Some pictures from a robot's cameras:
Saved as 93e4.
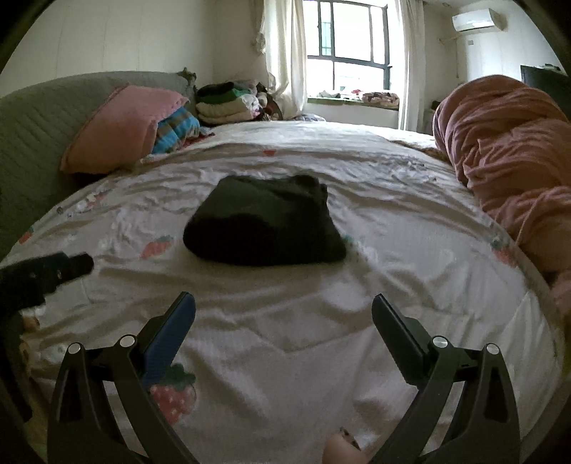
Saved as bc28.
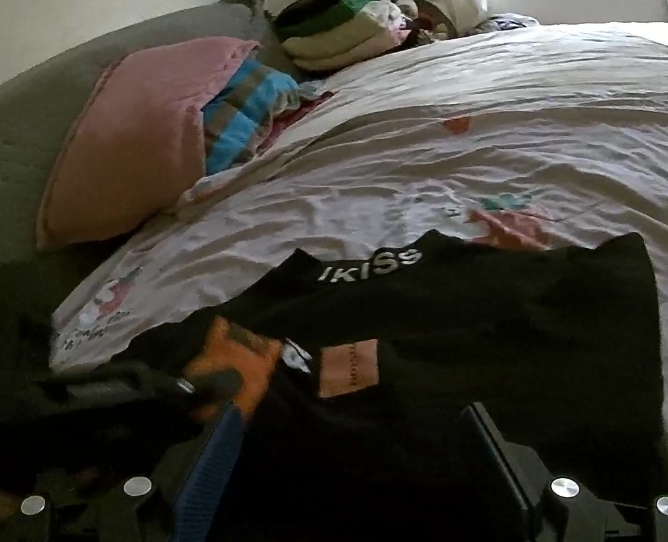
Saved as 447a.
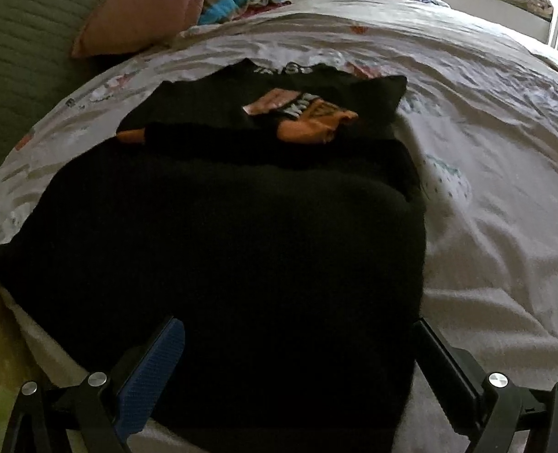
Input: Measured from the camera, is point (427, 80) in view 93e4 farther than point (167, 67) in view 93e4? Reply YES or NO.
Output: YES
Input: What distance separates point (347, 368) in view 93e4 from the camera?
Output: Somewhere near 14.5 cm.
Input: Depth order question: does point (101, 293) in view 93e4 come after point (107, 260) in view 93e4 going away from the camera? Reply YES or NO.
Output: NO
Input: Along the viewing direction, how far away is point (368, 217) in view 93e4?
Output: Around 35.3 cm.
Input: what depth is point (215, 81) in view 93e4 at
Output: It's 222.3 cm away.
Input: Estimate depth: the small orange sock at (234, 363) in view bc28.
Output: I'd say 22.0 cm.
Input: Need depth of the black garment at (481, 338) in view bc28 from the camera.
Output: The depth is 22.5 cm.
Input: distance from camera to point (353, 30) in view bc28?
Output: Close to 147.4 cm.
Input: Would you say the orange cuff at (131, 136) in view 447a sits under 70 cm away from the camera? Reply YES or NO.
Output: YES
